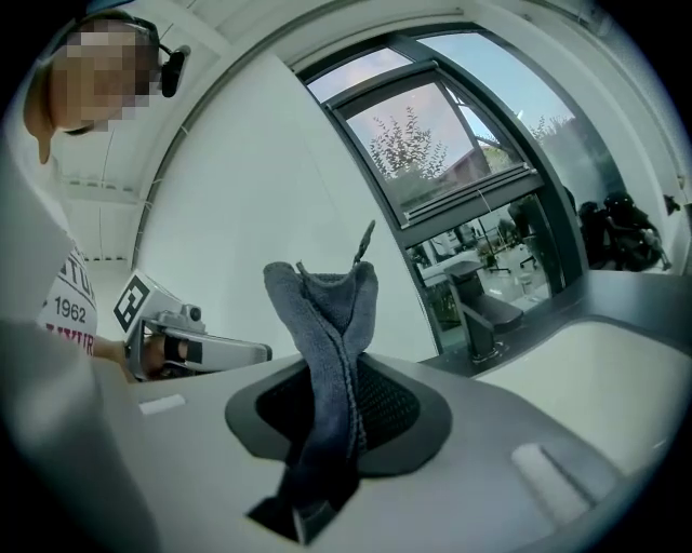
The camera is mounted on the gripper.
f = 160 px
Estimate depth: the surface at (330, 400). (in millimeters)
Approx. 79 millimeters
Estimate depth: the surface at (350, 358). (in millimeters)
Approx. 90 millimeters
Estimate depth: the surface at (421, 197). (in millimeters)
Approx. 618 millimeters
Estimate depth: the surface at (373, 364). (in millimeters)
Approx. 84 millimeters
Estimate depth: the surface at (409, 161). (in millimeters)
Approx. 629 millimeters
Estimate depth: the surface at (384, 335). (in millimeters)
Approx. 372 millimeters
